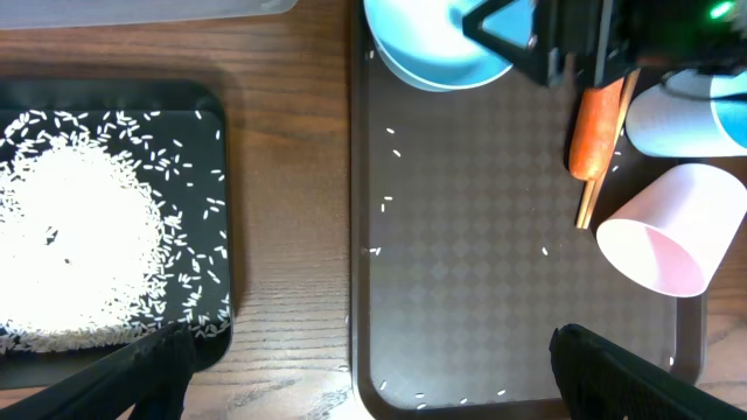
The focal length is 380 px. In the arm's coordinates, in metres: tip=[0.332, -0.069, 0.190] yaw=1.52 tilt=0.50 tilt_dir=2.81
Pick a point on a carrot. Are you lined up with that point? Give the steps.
Carrot: at (592, 145)
Going straight down, the gripper lands at: (335, 260)
Gap right in the picture ≈ 0.193 m
Gap up in the picture ≈ 0.091 m
Picture right, in the arm's axes = (cos(yaw), sin(yaw)) = (cos(1.52), sin(1.52)) = (0.051, 0.999)
Picture up, in the arm's axes = (-sin(yaw), cos(yaw)) = (-0.999, 0.051)
Move = gap right × picture right + gap up × picture up = 0.193 × (0.051, 0.999) + 0.091 × (-0.999, 0.051) = (-0.081, 0.197) m
Goal = tip + move = (0.332, -0.069) + (-0.081, 0.197) = (0.251, 0.128) m
Distance to move = √((-0.081)² + 0.197²) = 0.213 m
Lined up (within 0.02 m)? 0.213 ≥ 0.02, so no
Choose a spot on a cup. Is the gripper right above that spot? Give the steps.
Cup: at (651, 225)
Going straight down, the gripper lands at: (335, 260)
Gap right in the picture ≈ 0.212 m
Gap up in the picture ≈ 0.030 m
Picture right, in the arm's axes = (cos(yaw), sin(yaw)) = (cos(1.52), sin(1.52)) = (0.051, 0.999)
Picture up, in the arm's axes = (-sin(yaw), cos(yaw)) = (-0.999, 0.051)
Move = gap right × picture right + gap up × picture up = 0.212 × (0.051, 0.999) + 0.030 × (-0.999, 0.051) = (-0.019, 0.213) m
Goal = tip + move = (0.332, -0.069) + (-0.019, 0.213) = (0.313, 0.144) m
Distance to move = √((-0.019)² + 0.213²) = 0.214 m
Lined up (within 0.02 m)? 0.214 ≥ 0.02, so no
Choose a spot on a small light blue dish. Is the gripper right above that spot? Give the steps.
Small light blue dish: at (439, 62)
Going straight down, the gripper lands at: (335, 260)
Gap right in the picture ≈ 0.076 m
Gap up in the picture ≈ 0.153 m
Picture right, in the arm's axes = (cos(yaw), sin(yaw)) = (cos(1.52), sin(1.52)) = (0.051, 0.999)
Picture up, in the arm's axes = (-sin(yaw), cos(yaw)) = (-0.999, 0.051)
Move = gap right × picture right + gap up × picture up = 0.076 × (0.051, 0.999) + 0.153 × (-0.999, 0.051) = (-0.149, 0.084) m
Goal = tip + move = (0.332, -0.069) + (-0.149, 0.084) = (0.183, 0.015) m
Distance to move = √((-0.149)² + 0.084²) = 0.171 m
Lined up (within 0.02 m)? 0.171 ≥ 0.02, so no
